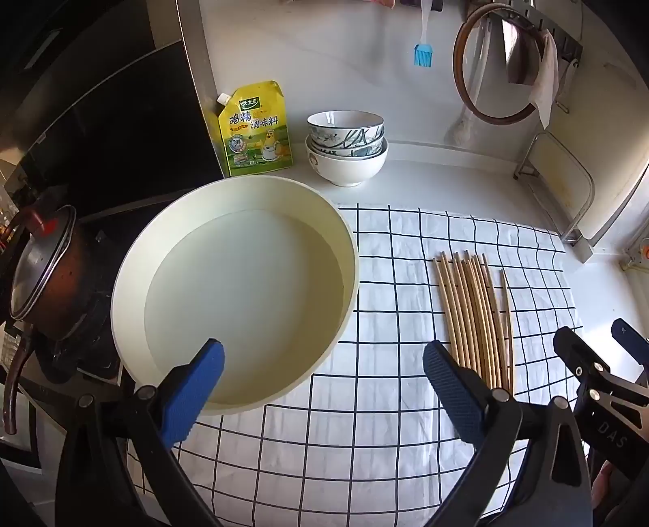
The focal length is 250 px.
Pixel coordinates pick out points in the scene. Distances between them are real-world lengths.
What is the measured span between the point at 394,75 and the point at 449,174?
229 mm

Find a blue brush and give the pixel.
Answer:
(423, 55)

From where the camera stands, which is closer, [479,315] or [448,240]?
[479,315]

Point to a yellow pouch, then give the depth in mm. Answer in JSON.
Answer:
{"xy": [255, 129], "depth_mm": 385}

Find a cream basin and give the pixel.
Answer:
[348, 259]

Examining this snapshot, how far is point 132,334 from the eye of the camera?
0.220 m

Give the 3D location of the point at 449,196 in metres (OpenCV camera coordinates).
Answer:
(0.231, -0.141, 0.404)

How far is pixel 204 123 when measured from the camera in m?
0.309

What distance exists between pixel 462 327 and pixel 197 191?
38.8 centimetres

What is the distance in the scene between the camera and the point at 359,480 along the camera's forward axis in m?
0.183

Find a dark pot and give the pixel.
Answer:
(53, 279)

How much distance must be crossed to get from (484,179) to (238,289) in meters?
0.529

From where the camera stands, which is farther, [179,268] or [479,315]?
[179,268]

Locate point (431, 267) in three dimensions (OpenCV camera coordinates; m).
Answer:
(0.146, -0.006, 0.316)

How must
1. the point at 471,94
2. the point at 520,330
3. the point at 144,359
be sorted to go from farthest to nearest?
the point at 471,94 > the point at 520,330 > the point at 144,359

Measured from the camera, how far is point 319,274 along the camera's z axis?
0.289 meters

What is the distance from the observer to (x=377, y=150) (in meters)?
0.339

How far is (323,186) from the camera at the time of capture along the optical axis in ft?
1.358

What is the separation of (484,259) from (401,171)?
0.232 metres

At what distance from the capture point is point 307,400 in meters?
0.234

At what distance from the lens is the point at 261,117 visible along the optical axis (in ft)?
1.219
